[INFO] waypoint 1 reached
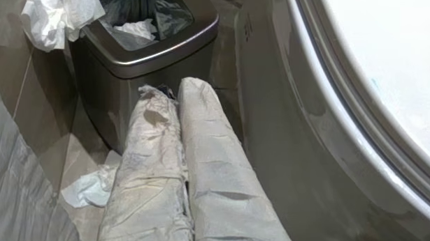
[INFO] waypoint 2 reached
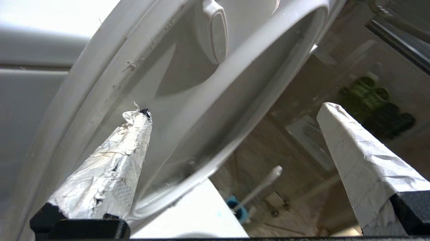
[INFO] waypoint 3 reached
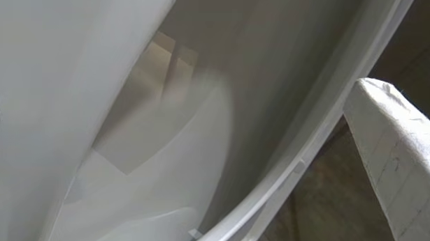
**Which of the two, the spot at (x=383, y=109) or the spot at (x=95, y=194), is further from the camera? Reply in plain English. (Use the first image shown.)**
Of the spot at (x=383, y=109) and the spot at (x=95, y=194), the one sitting further away is the spot at (x=95, y=194).

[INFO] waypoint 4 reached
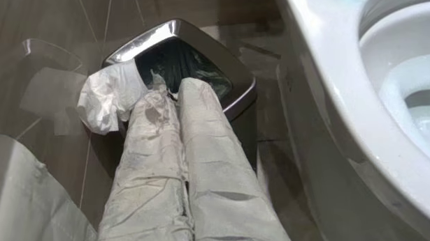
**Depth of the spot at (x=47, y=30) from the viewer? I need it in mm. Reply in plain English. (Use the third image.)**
Along the camera's viewing axis, the spot at (x=47, y=30) is 129 mm out.

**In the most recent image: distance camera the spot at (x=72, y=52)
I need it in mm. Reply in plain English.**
The spot at (x=72, y=52) lies at roughly 635 mm from the camera.

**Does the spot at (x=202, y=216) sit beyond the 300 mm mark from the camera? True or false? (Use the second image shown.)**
True

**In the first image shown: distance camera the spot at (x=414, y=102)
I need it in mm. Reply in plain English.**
The spot at (x=414, y=102) appears at a camera distance of 392 mm.

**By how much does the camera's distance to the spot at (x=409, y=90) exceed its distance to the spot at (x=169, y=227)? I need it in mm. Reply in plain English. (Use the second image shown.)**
Along the optical axis, the spot at (x=409, y=90) lies beyond the spot at (x=169, y=227) by 911 mm.

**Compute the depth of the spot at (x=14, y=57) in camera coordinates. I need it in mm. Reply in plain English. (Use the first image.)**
The distance from the camera to the spot at (x=14, y=57) is 539 mm.

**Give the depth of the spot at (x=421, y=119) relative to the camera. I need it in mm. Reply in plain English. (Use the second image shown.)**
The spot at (x=421, y=119) is at a depth of 1359 mm.

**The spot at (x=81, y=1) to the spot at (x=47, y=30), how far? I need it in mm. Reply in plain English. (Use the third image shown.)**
The 3D distance between the spot at (x=81, y=1) and the spot at (x=47, y=30) comes to 13 mm.

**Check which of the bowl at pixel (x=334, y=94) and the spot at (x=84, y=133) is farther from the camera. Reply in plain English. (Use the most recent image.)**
Ranking the bowl at pixel (x=334, y=94) and the spot at (x=84, y=133) by depth, the farther comes out as the spot at (x=84, y=133).

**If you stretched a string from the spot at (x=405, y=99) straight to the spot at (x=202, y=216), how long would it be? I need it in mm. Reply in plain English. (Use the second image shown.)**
Between the spot at (x=405, y=99) and the spot at (x=202, y=216), the distance is 1562 mm.

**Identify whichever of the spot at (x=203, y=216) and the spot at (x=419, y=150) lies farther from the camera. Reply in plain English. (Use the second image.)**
Of the spot at (x=203, y=216) and the spot at (x=419, y=150), the camera is farther from the spot at (x=419, y=150).

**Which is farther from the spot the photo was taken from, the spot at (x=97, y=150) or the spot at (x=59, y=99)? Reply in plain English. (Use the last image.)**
Of the spot at (x=97, y=150) and the spot at (x=59, y=99), the more remote from the camera is the spot at (x=97, y=150).

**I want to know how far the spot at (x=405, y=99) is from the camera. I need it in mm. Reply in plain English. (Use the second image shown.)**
The image puts the spot at (x=405, y=99) at a depth of 1369 mm.

